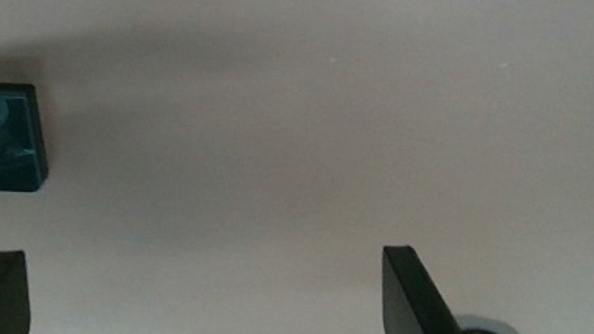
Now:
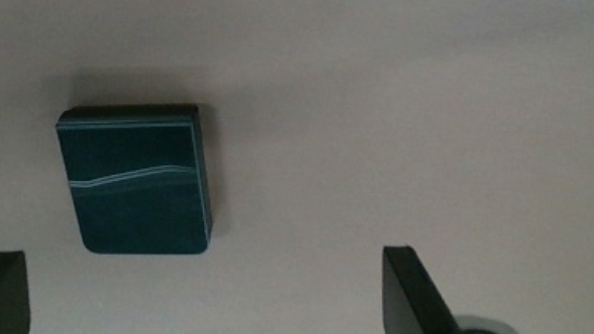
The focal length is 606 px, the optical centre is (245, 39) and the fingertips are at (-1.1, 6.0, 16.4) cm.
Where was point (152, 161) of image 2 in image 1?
out of view
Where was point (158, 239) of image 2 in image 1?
[5, 180]
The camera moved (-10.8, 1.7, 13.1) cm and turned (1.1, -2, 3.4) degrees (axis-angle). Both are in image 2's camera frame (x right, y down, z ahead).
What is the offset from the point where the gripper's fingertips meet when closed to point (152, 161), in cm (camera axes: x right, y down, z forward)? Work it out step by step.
Same point in image 1: out of view, so can't triangulate
Depth ≈ 29.7 cm
Right of the camera = (x − centre x) × depth / focal length = (152 − 245) × 29.7 / 606 = -4.6 cm
Down from the camera = (y − centre y) × depth / focal length = (161 − 39) × 29.7 / 606 = 6.0 cm
From the fingertips = (right, down, depth) − fingertips = (-4.6, 6.0, 29.7) − (-1.1, 6.0, 16.4) = (-3.5, 0.0, 13.3) cm
If I closed now, would that point be between the fingertips? no
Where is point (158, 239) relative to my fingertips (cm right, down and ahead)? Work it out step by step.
Same point in image 1: (5, 180)
Lens distortion: small
With the camera's turn undone = (5, 180) rotated by (-1.1, 2, -3.4) degrees = (37, 204)
Disparity in x = 37 − 158 = -121 px
Pixels from centre = 37 − 245 = -208 px
Depth = (focal length × move right − pixels from centre × move ahead) / disparity = (606 × (-10.8) − (-208) × 13.1) / (-121) = (-6544.8 − (-2724.8)) / (-121) = -3820 / (-121) = 31.6 cm
Right of the camera = (x − centre x) × depth / focal length = (158 − 245) × 31.6 / 606 = -4.5 cm
Down from the camera = (y − centre y) × depth / focal length = (239 − 39) × 31.6 / 606 = 10.4 cm
From the fingertips = (right, down, depth) − fingertips = (-4.5, 10.4, 31.6) − (-1.1, 6.0, 16.4) = (-3.4, 4.4, 15.2) cm
If I closed now, would that point be between the fingertips? no
